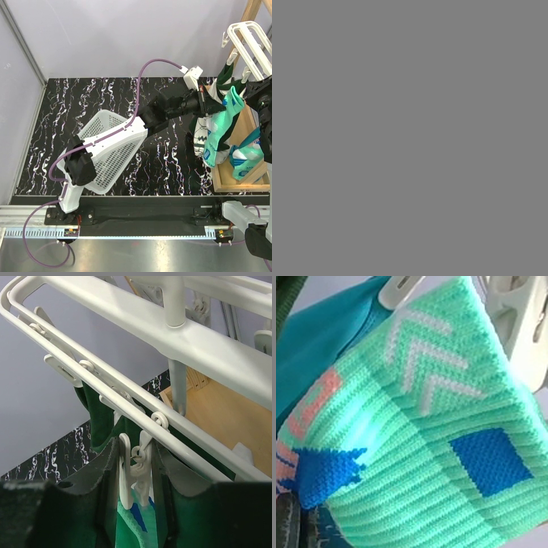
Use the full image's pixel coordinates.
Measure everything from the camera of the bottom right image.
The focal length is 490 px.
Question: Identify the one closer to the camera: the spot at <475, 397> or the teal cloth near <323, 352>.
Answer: spot at <475, 397>

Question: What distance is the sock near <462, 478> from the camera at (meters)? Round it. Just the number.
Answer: 0.14

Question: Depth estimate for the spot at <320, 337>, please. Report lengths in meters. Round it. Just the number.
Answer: 0.33

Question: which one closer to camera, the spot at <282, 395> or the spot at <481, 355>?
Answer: spot at <481, 355>

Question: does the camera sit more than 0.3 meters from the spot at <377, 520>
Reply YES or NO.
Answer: NO

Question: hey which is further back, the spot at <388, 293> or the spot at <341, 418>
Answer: spot at <388, 293>

